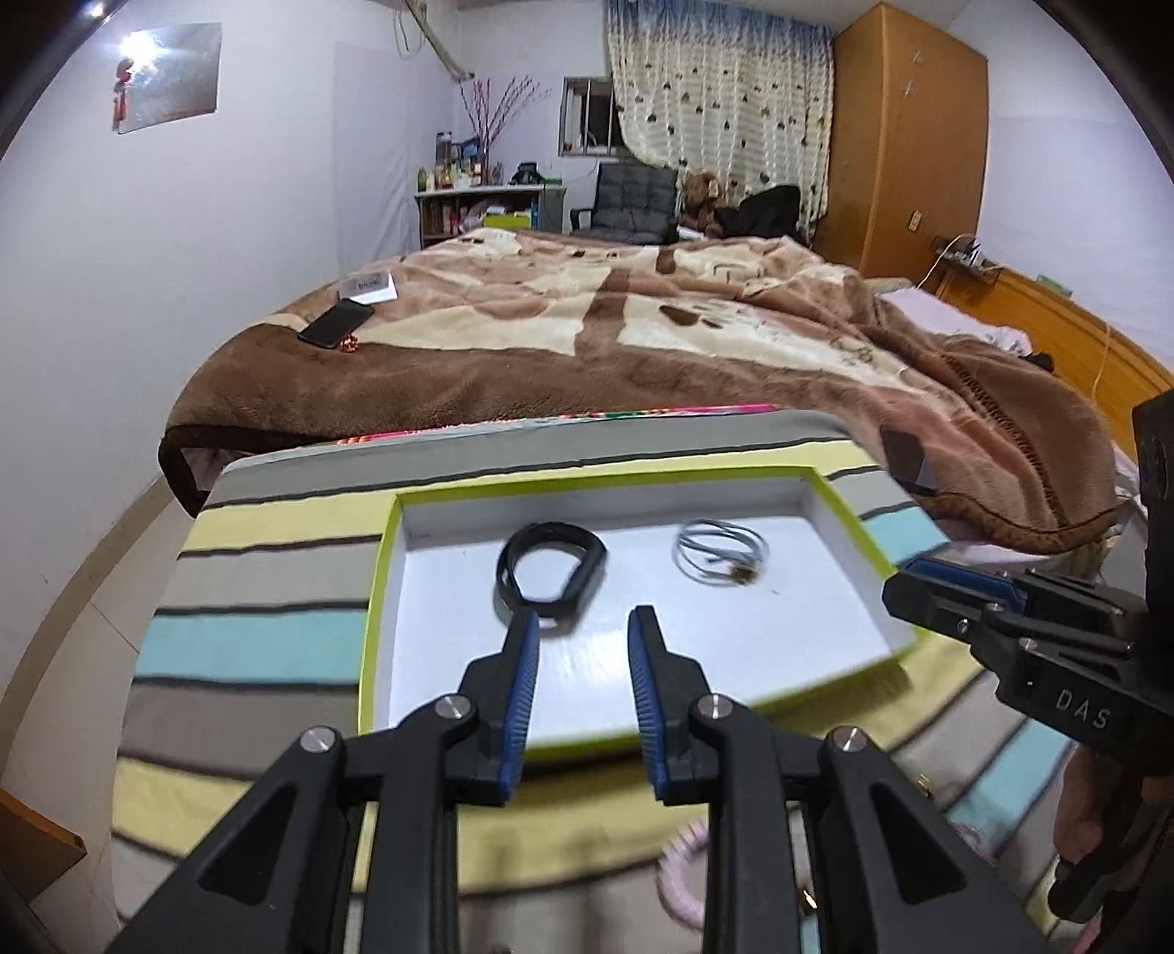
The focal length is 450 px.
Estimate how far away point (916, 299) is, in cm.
119.1
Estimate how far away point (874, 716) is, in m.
0.180
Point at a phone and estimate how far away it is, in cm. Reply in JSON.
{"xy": [332, 326], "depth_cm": 65.9}
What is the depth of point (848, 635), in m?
0.221
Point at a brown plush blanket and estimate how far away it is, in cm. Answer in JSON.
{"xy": [499, 323], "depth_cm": 71.7}
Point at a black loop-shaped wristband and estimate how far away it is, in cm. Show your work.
Pixel: (536, 534)
Opposite edges: (498, 557), (591, 580)
Size in pixels = sqrt((591 - 498)^2 + (580 - 557)^2) = 96 px
True size: about 5.1 cm
Distance = focal length * true size / size in pixels = 450 * 5.1 / 96 = 23.9 cm
